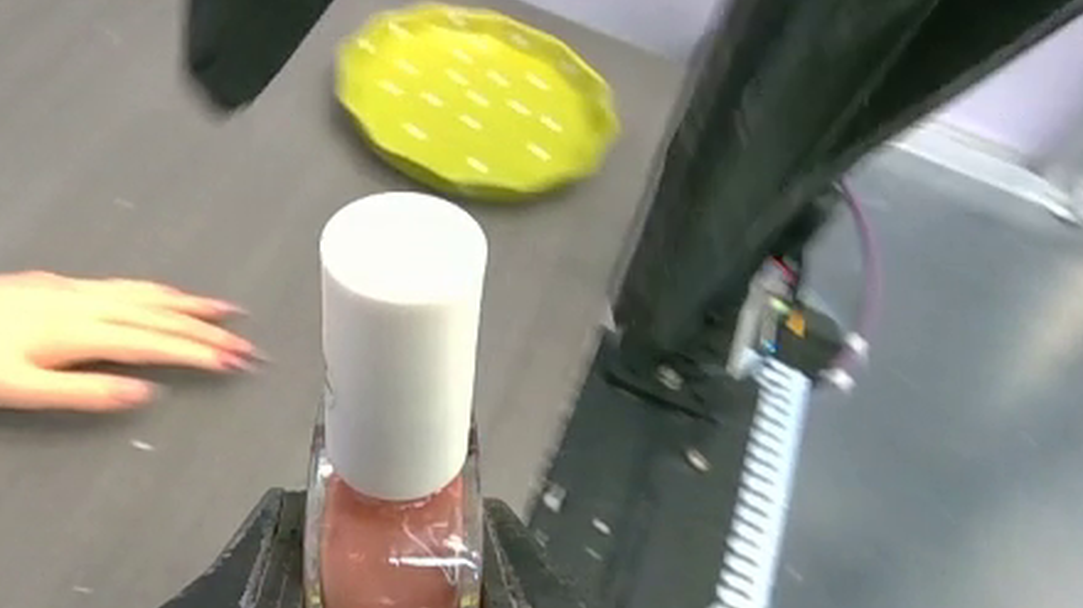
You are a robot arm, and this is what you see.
Along the camera's axes, how far is it from the yellow-green dotted dish at (476, 104) to the white cap at (399, 252) in each of left/right, up/down and forward/back? (Unit: centimeters)
Left: 4.7 cm / down: 19.1 cm / back: 59.3 cm
Destination is the yellow-green dotted dish at (476, 104). Moving the bottle at (395, 518) there: closer to the camera or farther from the camera?
Farther
can you tell me if the bottle at (395, 518) is down or up from the yellow-green dotted dish at (476, 104) in the picture?
Down
